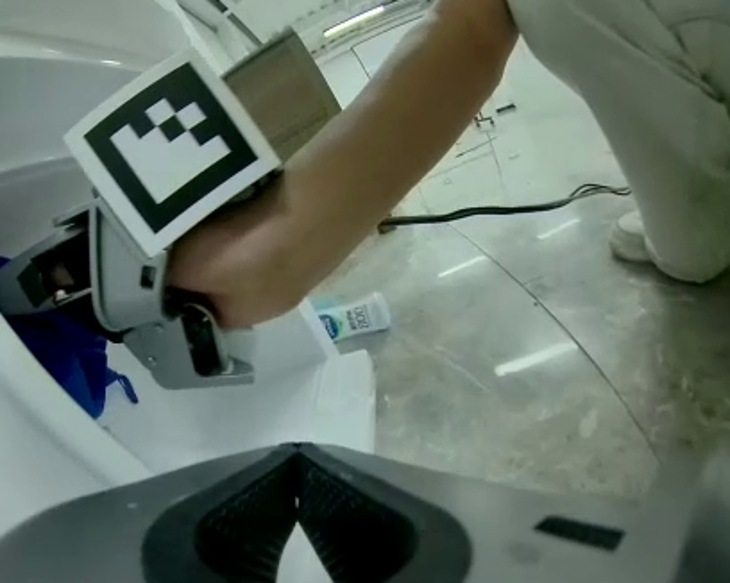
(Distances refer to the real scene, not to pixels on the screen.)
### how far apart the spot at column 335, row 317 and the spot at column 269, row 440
0.266 m

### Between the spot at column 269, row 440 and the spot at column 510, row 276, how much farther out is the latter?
0.238 m

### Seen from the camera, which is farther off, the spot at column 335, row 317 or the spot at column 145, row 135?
the spot at column 335, row 317

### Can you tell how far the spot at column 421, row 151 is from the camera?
0.126 m

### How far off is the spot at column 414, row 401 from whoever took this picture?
0.328 m

